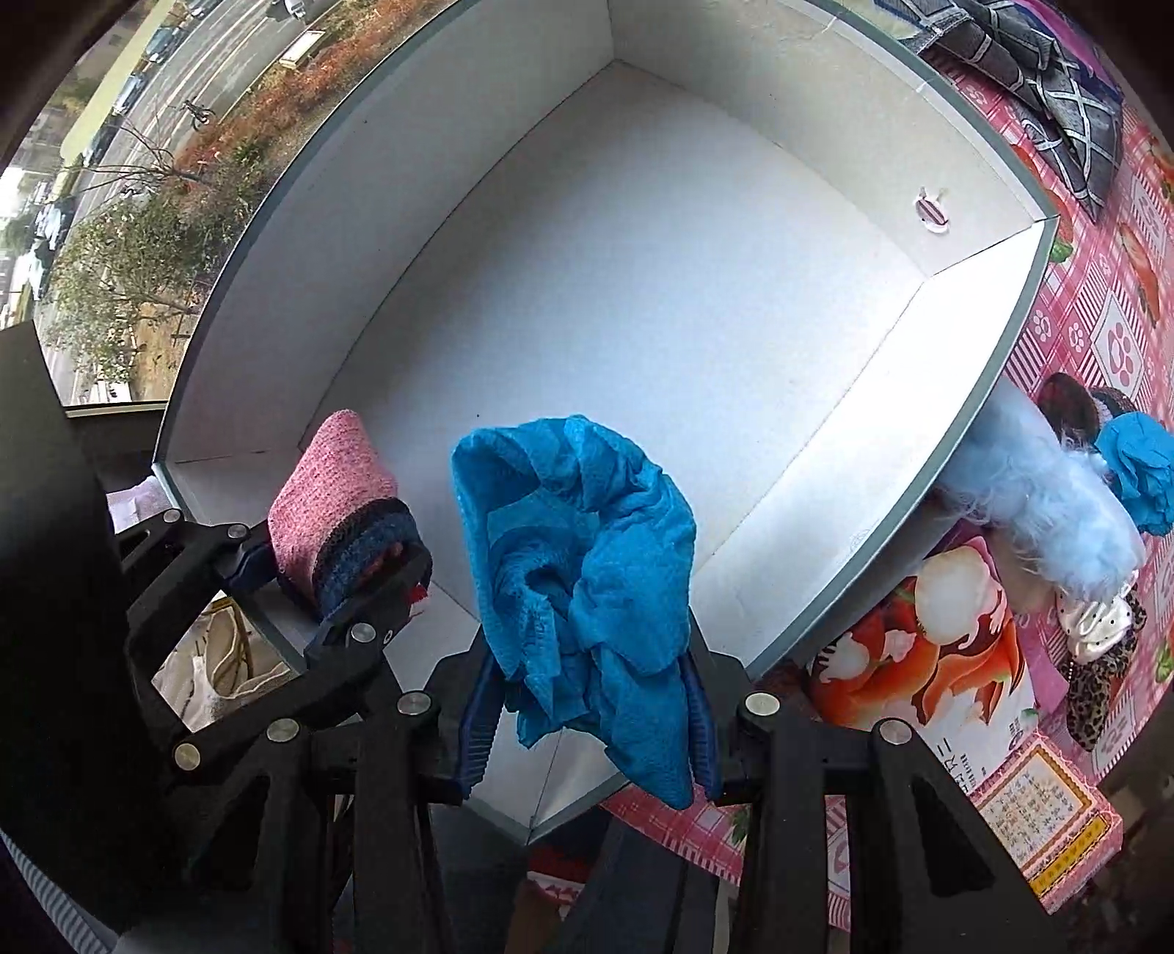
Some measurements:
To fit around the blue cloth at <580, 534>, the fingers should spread 4.1 cm.
